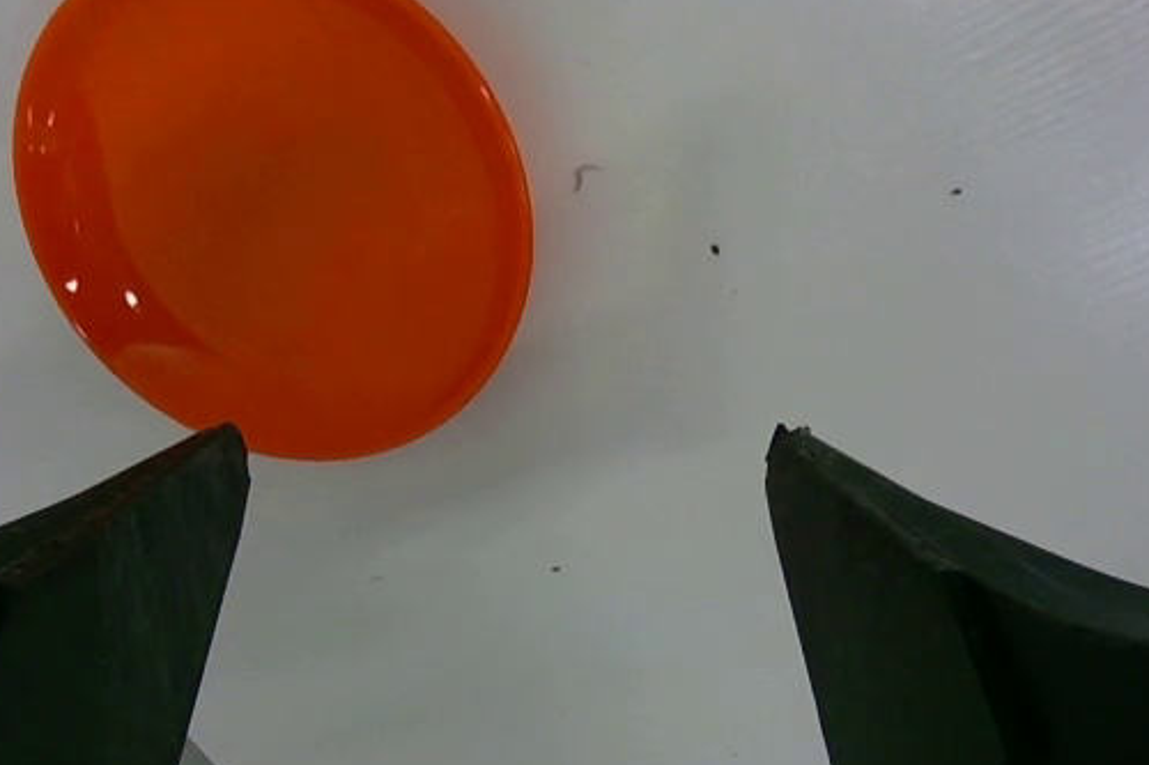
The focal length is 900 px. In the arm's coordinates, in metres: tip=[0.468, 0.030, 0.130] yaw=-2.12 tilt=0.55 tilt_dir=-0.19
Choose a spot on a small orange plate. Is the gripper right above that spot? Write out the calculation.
Small orange plate: pixel (272, 189)
Spot straight below the gripper: (602, 261)
Offset right in the picture ~ -0.091 m
Offset up in the picture ~ 0.020 m
Picture right, in the arm's axes = (cos(yaw), sin(yaw)) = (cos(-2.12), sin(-2.12)) = (-0.522, -0.853)
Picture up, in the arm's axes = (-sin(yaw), cos(yaw)) = (0.853, -0.522)
Move = offset right * picture right + offset up * picture up = -0.091 * (-0.522, -0.853) + 0.020 * (0.853, -0.522) = (0.065, 0.067) m
Target = tip + move = (0.468, 0.030) + (0.065, 0.067) = (0.533, 0.097) m
Length of the move = sqrt(0.065**2 + 0.067**2) = 0.093 m
Lined up (within 0.02 m)? 0.093 >= 0.02, so no
